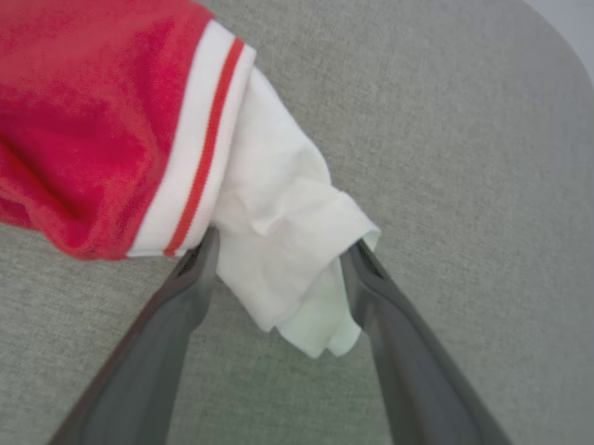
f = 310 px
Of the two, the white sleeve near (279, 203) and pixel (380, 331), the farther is the white sleeve near (279, 203).
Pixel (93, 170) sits 8.1 cm from the camera.
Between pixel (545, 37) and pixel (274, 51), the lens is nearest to pixel (274, 51).
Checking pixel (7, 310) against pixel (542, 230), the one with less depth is pixel (7, 310).
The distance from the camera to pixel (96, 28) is 7.6 cm.
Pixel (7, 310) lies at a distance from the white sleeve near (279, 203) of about 9.4 cm.
